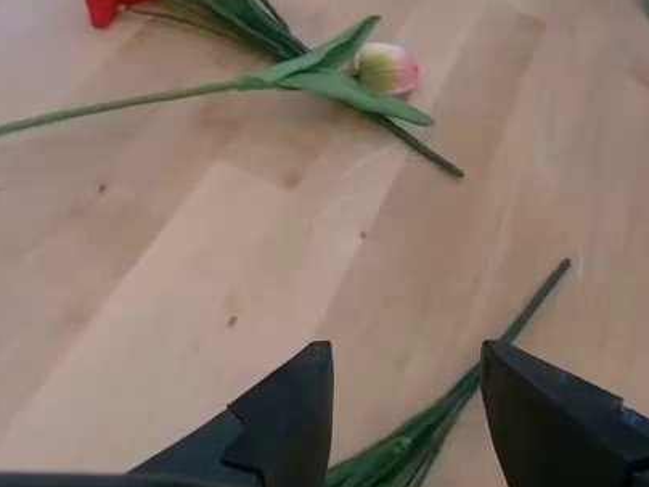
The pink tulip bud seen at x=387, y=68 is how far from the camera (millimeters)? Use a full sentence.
The distance between the lens and the pink tulip bud seen at x=387, y=68 is 313mm.
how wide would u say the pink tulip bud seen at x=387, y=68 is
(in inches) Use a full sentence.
To fit around the pink tulip bud seen at x=387, y=68, the fingers should spread 1.6in.
